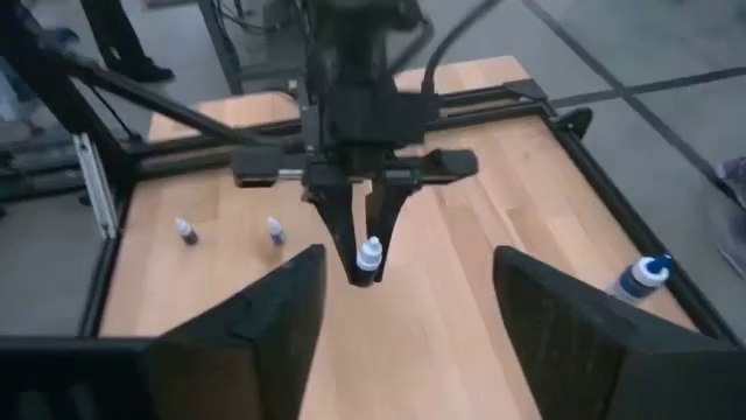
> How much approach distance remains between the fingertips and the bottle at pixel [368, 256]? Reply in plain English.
To be level with the bottle at pixel [368, 256], the gripper must still advance 13.3 cm.
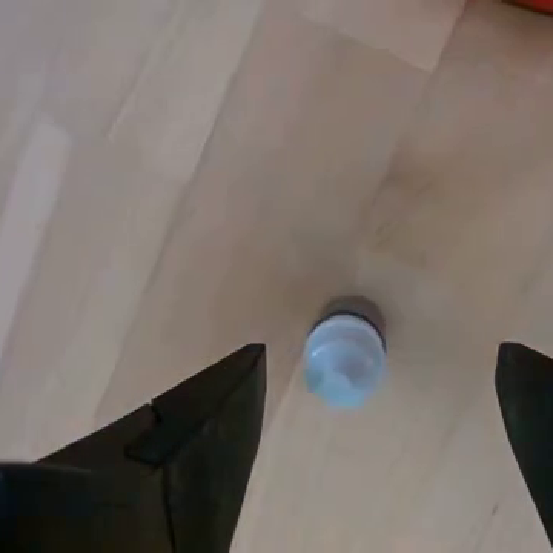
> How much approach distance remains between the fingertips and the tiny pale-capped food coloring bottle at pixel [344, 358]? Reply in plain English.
To be level with the tiny pale-capped food coloring bottle at pixel [344, 358], the gripper must still advance 0.7 cm.
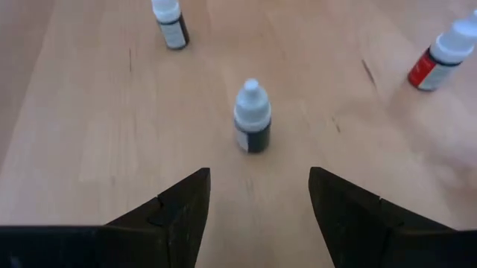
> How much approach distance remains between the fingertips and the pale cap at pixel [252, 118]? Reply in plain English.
To be level with the pale cap at pixel [252, 118], the gripper must still advance 1.1 cm.
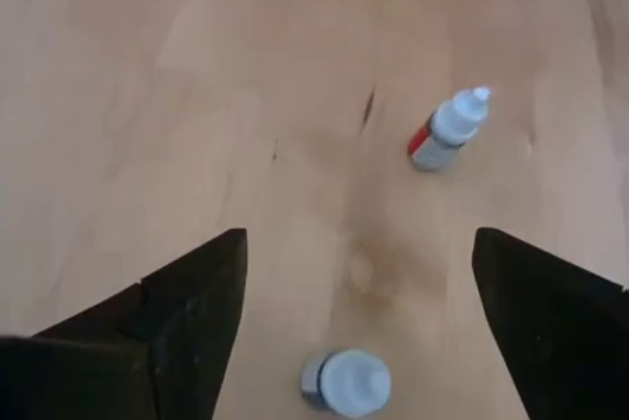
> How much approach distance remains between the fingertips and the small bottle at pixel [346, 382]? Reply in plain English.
To be level with the small bottle at pixel [346, 382], the gripper must still advance 0.5 cm.
